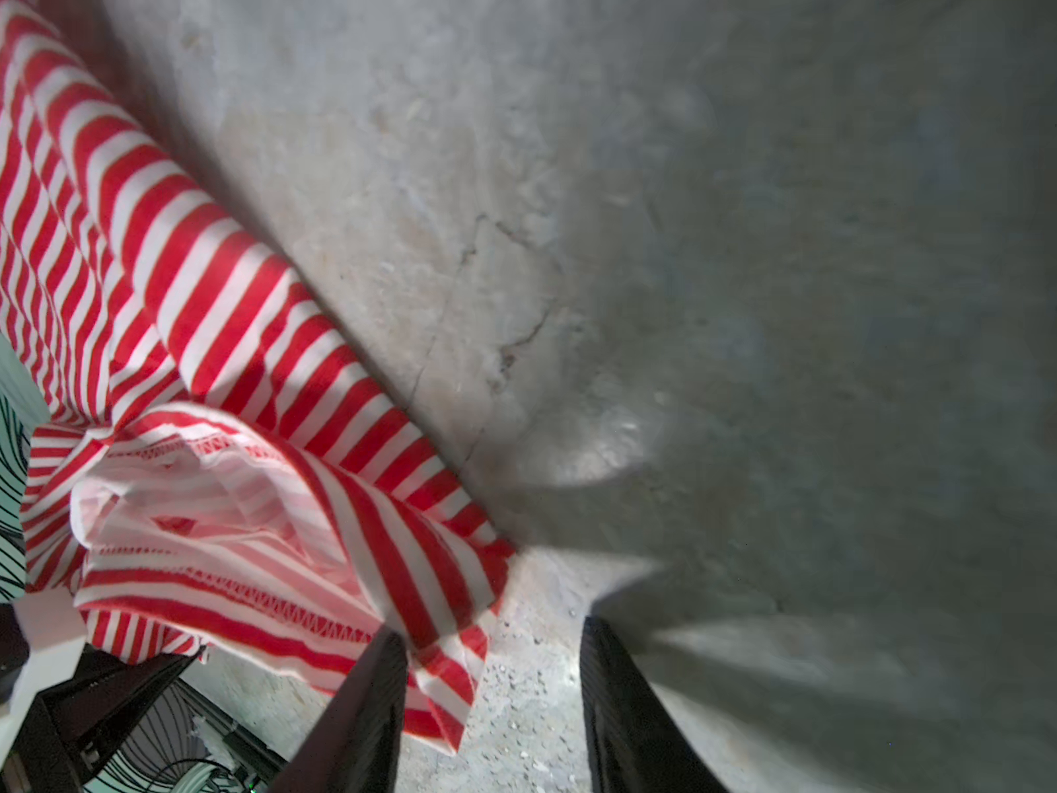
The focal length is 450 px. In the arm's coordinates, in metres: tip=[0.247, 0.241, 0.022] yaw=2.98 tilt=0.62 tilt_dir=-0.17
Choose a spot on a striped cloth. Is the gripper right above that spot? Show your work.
Striped cloth: pixel (220, 436)
Where the gripper would land: (521, 596)
Offset right in the image: about -0.077 m
Offset up in the image: about 0.026 m
Image right, in the arm's axes = (cos(yaw), sin(yaw)) = (cos(2.98), sin(2.98)) = (-0.987, 0.161)
Image up, in the arm's axes = (-sin(yaw), cos(yaw)) = (-0.161, -0.987)
Move = offset right * image right + offset up * image up = -0.077 * (-0.987, 0.161) + 0.026 * (-0.161, -0.987) = (0.072, -0.038) m
Target = tip + move = (0.247, 0.241) + (0.072, -0.038) = (0.319, 0.203) m
Distance to move = sqrt(0.072^2 + (-0.038)^2) = 0.081 m
Lined up (within 0.02 m)? 0.081 >= 0.02, so no
